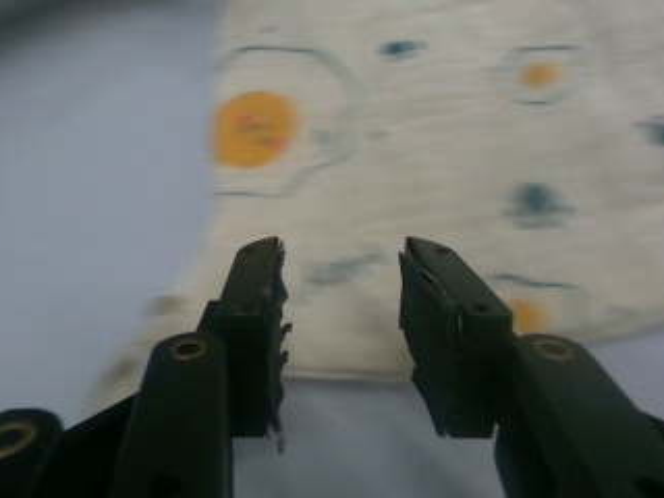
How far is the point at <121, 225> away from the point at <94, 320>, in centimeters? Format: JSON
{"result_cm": 3.7}
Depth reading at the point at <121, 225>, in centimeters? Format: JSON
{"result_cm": 16.6}
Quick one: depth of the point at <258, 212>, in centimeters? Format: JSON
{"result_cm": 16.5}
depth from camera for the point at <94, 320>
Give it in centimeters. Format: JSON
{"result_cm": 15.0}
